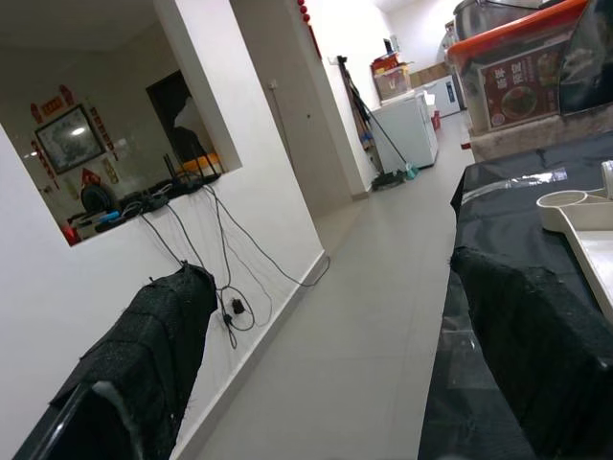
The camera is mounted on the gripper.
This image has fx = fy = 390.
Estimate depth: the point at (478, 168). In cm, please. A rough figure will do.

It's 82 centimetres away.

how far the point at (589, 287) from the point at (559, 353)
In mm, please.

Looks like 346 millimetres.

